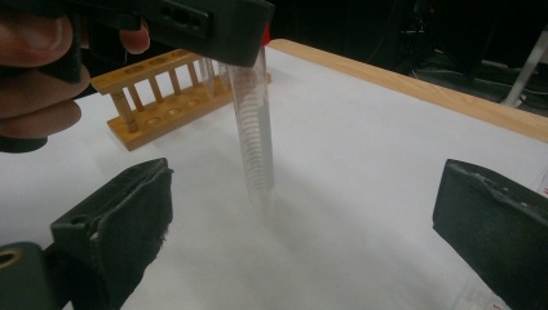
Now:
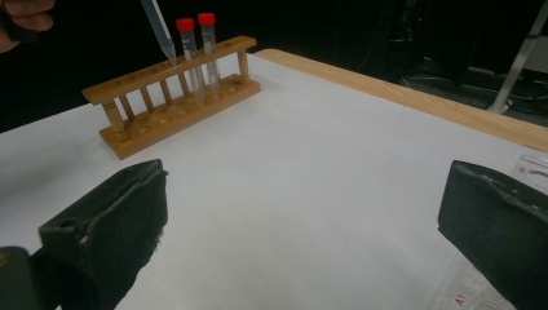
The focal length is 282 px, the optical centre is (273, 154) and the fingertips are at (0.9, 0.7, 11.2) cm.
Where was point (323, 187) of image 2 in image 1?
[337, 183]
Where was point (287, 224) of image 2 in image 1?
[299, 221]
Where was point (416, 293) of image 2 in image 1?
[436, 297]
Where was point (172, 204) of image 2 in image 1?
[180, 199]
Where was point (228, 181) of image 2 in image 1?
[238, 175]
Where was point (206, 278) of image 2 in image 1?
[217, 275]
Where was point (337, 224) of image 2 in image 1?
[352, 221]
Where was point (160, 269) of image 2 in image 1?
[171, 264]
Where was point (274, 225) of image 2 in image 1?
[286, 222]
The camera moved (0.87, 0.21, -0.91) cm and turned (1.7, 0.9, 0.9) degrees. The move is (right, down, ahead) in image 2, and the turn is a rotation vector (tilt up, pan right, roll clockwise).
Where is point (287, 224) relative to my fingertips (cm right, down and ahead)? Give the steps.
Same point in image 1: (299, 221)
Lens distortion: small
Without the rotation = (299, 221) rotated by (-1.7, -0.9, -0.9) degrees = (296, 229)
Shift in x = 296 - 287 = 9 px, too small to triangulate
Depth ≈ 25.8 cm
Right of the camera = (x - centre x) * depth / focal length = (287 - 273) * 25.8 / 282 = 1.3 cm
Down from the camera = (y - centre y) * depth / focal length = (224 - 154) * 25.8 / 282 = 6.4 cm
Offset = (right, down, depth) - fingertips = (1.3, 6.4, 25.8) - (0.9, 0.7, 11.2) = (0.4, 5.7, 14.6) cm
Between the fingers? no
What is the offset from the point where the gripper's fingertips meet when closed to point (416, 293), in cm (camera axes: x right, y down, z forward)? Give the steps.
Same point in image 1: (436, 297)
Lens distortion: small
Without the rotation = (436, 297) rotated by (-1.7, -0.9, -0.9) degrees = (435, 304)
Shift in x = 435 - 416 = 19 px
Pixels from centre = 435 - 273 = 162 px
Depth = (focal length * move right - pixels from centre * move ahead) / shift = (282 * 0.87 - 162 * (-0.91)) / 19 = (245.34 - (-147.42)) / 19 = 392.76 / 19 = 20.7 cm
Right of the camera ≈ 10.7 cm
Down from the camera ≈ 10.3 cm
Offset = (right, down, depth) - fingertips = (10.7, 10.3, 20.7) - (0.9, 0.7, 11.2) = (9.8, 9.6, 9.5) cm
Between the fingers? no
